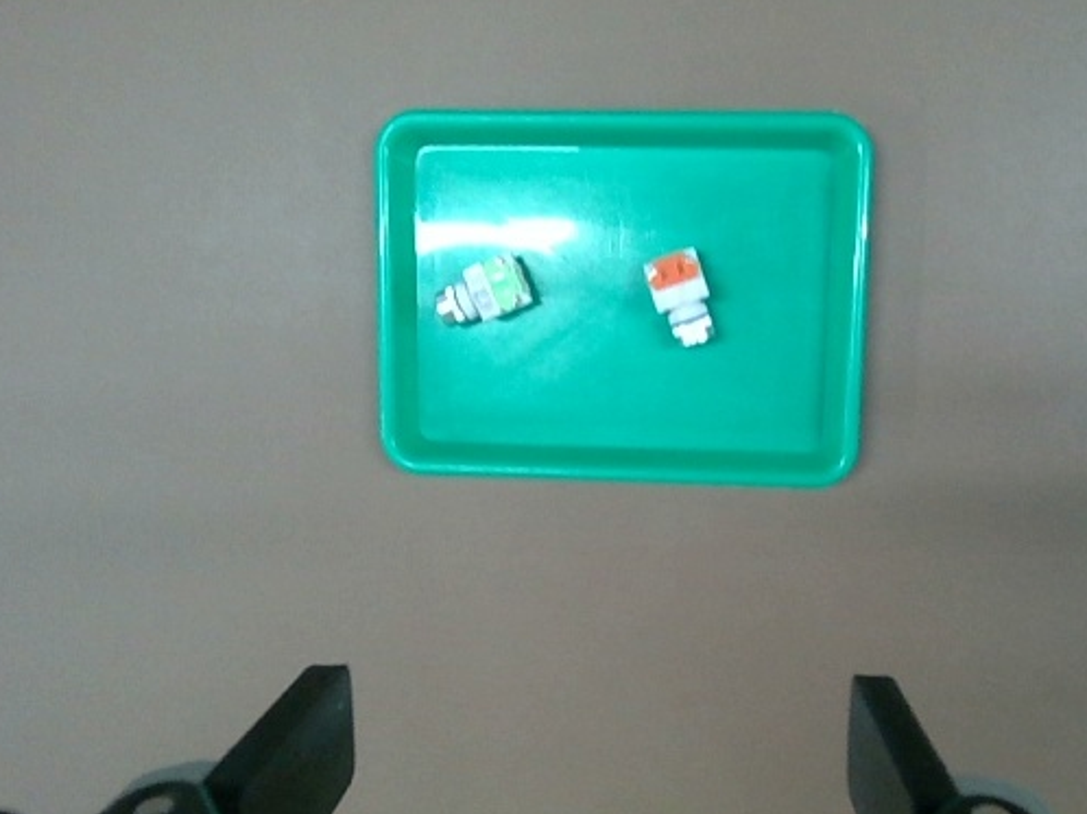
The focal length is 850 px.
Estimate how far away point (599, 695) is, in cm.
64.1
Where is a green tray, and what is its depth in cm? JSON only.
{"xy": [577, 385], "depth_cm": 61.5}
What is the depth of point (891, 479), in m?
0.608
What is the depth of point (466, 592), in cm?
63.8
